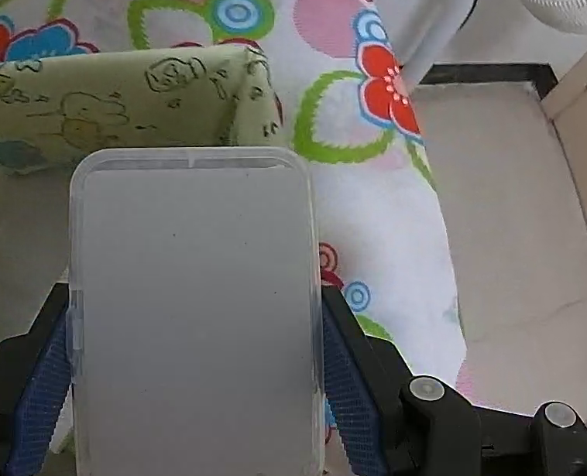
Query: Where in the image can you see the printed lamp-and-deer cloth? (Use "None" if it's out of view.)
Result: None
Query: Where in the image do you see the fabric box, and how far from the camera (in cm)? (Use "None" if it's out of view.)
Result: (90, 102), 18 cm
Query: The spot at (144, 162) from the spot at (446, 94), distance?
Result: Around 121 cm
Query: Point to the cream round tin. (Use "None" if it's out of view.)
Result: None
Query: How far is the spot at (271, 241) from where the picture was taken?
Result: Around 11 cm
